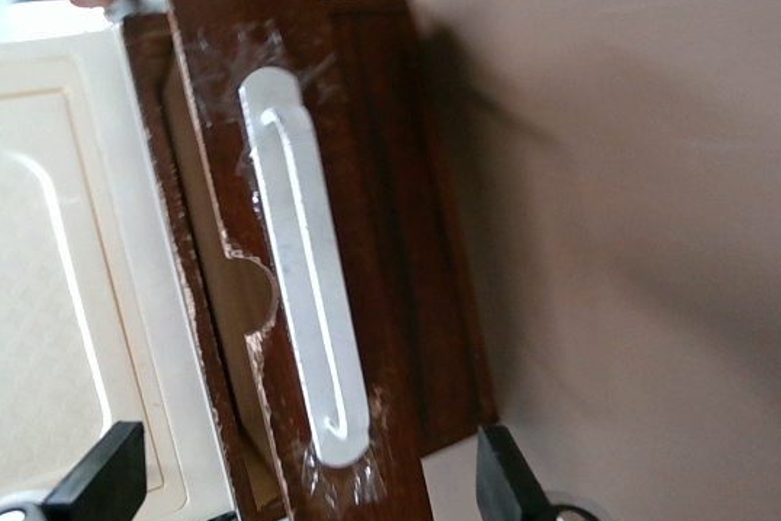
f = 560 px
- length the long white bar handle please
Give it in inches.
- 9 inches.
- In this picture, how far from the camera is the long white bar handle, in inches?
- 11 inches.
